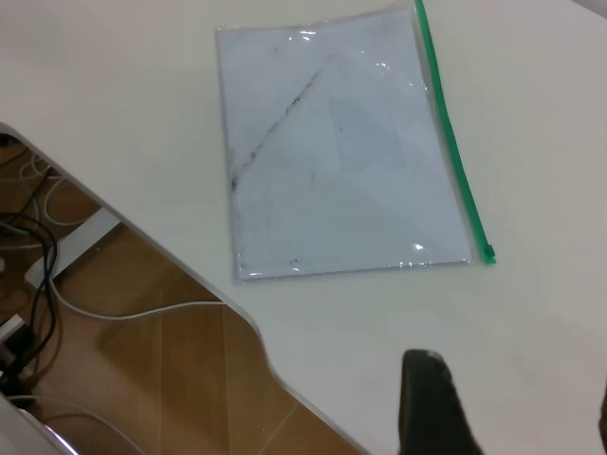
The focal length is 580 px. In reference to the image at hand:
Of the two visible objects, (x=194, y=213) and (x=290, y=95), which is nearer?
(x=194, y=213)

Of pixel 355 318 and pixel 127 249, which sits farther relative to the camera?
pixel 127 249

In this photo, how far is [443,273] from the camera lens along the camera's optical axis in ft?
1.71

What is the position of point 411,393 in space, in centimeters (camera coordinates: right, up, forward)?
(2.0, -2.9, 10.4)

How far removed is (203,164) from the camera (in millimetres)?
567

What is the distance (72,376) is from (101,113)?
0.93 meters

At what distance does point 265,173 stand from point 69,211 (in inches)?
44.85

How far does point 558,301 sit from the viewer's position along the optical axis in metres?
0.51

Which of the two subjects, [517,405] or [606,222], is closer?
[517,405]

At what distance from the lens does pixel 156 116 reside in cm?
59.5

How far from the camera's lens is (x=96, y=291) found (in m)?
1.44

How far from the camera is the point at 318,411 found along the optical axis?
45.7cm

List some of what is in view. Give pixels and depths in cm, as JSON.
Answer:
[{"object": "white power strip", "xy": [70, 248], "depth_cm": 146.6}, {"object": "bag", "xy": [341, 152], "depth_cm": 58.2}]

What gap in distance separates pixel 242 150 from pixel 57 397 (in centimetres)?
99.3

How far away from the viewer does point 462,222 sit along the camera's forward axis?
0.55 meters

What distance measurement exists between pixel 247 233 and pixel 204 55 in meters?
0.23

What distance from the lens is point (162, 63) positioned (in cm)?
63.2

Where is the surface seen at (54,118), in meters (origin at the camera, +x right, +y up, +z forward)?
(-0.246, 0.115, 0.587)
